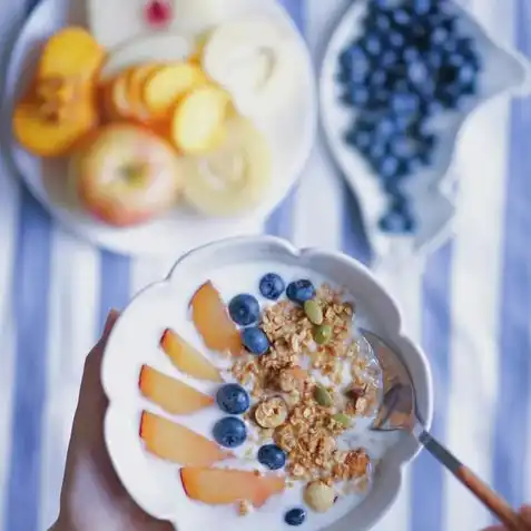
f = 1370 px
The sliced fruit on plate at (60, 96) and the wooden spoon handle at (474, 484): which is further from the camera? The sliced fruit on plate.
